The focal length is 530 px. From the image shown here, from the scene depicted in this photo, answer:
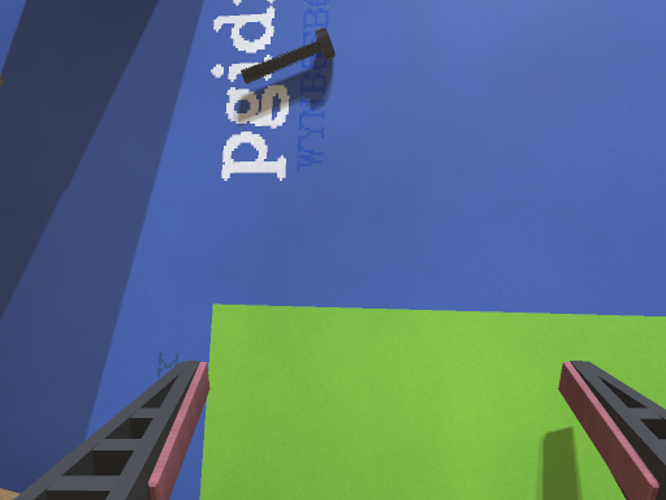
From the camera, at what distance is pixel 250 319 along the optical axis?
13.3 centimetres

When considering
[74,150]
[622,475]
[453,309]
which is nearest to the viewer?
[622,475]

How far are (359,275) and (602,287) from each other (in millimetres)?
56

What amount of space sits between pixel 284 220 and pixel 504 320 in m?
0.06

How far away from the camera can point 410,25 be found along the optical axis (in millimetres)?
138

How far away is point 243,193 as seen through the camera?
13.8 cm

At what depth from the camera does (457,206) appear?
129 millimetres

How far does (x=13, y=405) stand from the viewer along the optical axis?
13.9cm

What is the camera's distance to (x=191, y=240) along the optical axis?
138 mm

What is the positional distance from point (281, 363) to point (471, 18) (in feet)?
0.33

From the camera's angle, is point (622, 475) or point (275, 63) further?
point (275, 63)

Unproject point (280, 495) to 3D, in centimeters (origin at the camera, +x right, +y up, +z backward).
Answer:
(-1.2, -5.7, -12.5)

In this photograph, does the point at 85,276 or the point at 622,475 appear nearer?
the point at 622,475

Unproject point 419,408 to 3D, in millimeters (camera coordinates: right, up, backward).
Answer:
(20, -37, -123)

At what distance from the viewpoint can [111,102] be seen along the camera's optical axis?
0.486 feet

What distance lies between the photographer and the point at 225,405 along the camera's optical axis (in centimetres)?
13.0

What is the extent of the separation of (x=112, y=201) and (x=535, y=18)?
0.390 feet
